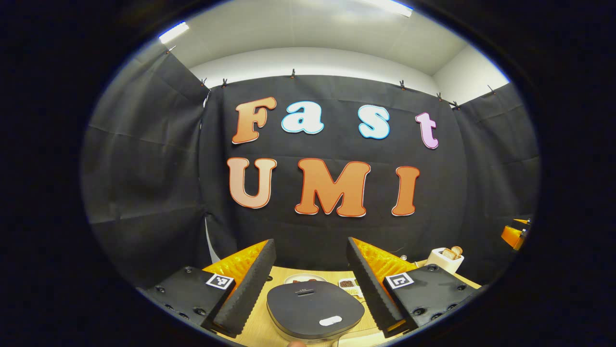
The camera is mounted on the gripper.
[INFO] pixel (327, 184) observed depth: 0.748 m
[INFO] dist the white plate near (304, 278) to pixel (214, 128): 1.135 m
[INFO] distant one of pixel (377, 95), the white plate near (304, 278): pixel (377, 95)
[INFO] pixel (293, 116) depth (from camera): 0.796 m
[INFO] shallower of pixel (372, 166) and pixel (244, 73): pixel (372, 166)
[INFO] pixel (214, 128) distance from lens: 0.838 m
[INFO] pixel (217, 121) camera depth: 0.845 m
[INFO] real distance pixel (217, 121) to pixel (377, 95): 1.052 m
